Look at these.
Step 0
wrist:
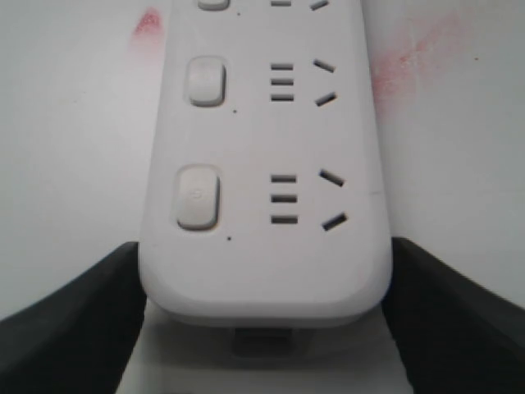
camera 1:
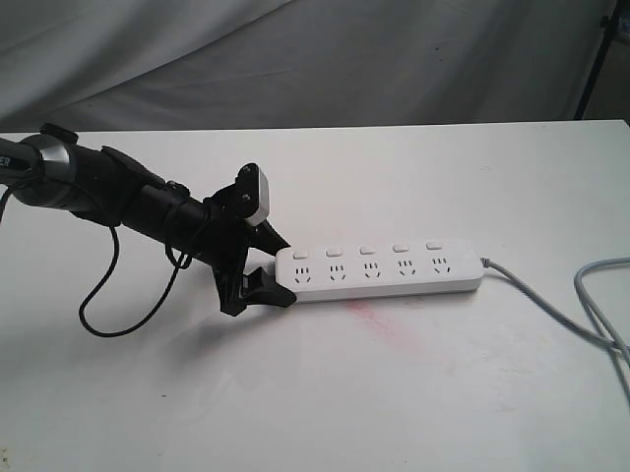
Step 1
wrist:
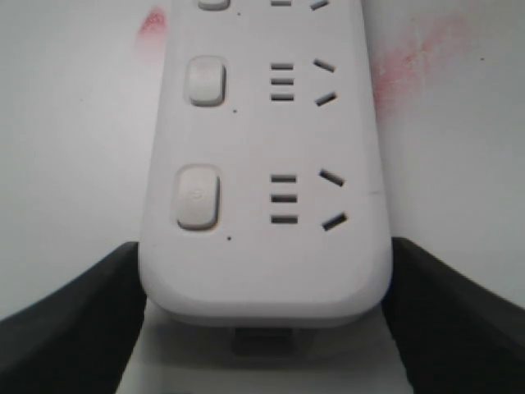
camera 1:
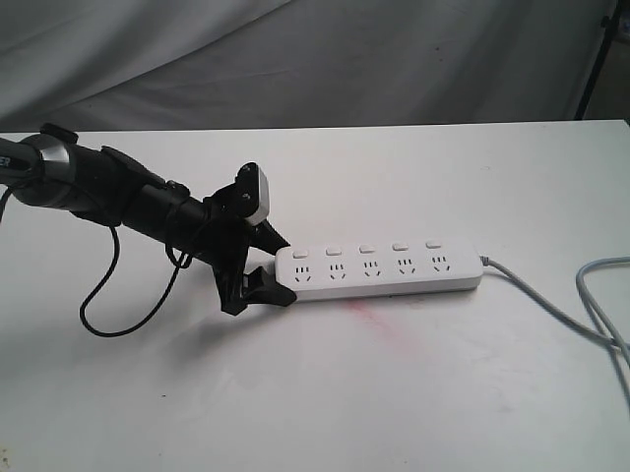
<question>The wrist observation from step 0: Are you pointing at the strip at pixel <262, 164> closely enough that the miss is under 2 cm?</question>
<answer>No.</answer>
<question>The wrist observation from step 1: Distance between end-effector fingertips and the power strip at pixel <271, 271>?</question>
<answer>Approximately 2.2 cm.</answer>
